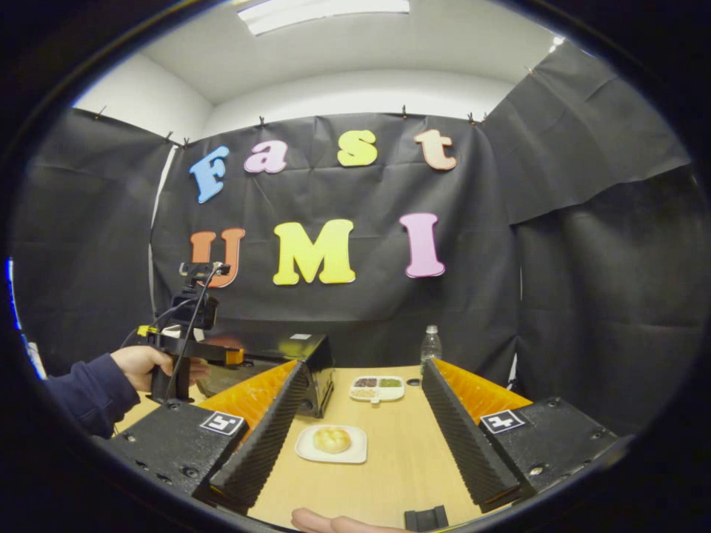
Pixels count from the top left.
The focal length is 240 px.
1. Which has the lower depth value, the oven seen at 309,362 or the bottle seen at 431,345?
the oven
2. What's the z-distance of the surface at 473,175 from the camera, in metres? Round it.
approx. 0.96 metres
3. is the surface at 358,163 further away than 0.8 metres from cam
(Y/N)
Y
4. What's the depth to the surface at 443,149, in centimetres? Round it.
approx. 101 centimetres
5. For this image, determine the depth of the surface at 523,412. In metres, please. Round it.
approx. 0.06 metres
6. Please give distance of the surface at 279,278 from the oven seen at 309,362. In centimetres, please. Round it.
approx. 60 centimetres
